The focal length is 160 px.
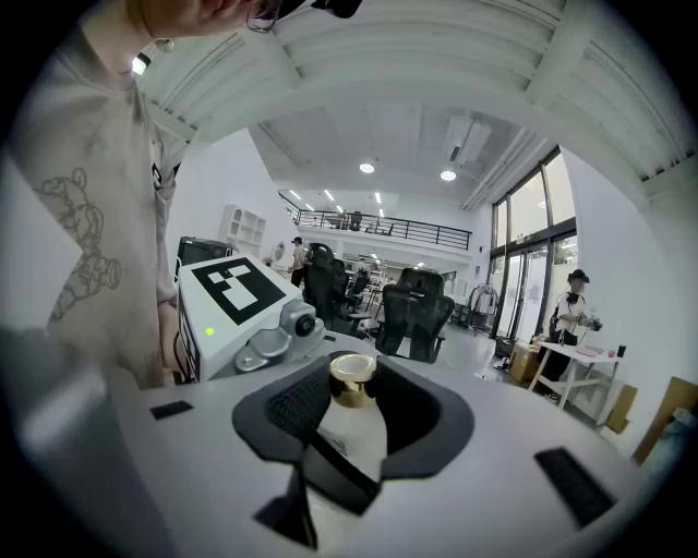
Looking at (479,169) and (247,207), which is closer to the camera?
(247,207)

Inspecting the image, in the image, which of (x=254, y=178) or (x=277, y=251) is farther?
(x=277, y=251)

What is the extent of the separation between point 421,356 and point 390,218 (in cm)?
605.5

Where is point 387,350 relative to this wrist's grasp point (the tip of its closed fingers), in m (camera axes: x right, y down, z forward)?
(0.279, 0.531, 1.149)

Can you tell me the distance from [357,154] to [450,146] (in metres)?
3.243

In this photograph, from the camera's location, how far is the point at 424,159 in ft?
14.859

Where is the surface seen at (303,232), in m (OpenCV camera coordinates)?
(-2.175, -1.972, 6.857)

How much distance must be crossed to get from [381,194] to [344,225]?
2.029 metres

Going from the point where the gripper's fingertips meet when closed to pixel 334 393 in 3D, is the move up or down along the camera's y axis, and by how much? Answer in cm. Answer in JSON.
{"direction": "down", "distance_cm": 2.3}

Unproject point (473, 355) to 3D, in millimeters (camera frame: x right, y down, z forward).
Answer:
(2113, 1374, 2380)

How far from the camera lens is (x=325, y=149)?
205.31 inches

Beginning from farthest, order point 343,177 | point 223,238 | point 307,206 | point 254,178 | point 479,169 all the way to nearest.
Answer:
1. point 307,206
2. point 343,177
3. point 479,169
4. point 254,178
5. point 223,238

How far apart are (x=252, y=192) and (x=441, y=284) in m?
3.948

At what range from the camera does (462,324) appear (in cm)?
460.0

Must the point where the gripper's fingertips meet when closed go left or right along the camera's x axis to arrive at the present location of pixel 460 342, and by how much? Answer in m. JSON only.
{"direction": "right", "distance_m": 2.314}

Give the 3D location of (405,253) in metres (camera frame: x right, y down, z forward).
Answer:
(1.995, -0.964, 6.241)

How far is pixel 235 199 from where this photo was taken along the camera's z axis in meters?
2.682

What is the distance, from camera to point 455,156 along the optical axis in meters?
3.298

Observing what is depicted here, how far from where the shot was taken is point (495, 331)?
3428mm

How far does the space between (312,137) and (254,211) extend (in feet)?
12.593

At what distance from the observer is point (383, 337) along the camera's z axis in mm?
1305

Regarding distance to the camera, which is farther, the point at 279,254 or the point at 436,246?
the point at 436,246

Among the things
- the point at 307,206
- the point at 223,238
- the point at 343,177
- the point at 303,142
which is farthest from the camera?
the point at 307,206

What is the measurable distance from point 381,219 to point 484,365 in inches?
235.54

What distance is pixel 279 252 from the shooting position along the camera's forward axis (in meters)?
4.470

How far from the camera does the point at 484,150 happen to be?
3.260 meters

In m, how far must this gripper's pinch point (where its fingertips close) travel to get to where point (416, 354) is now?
1.257
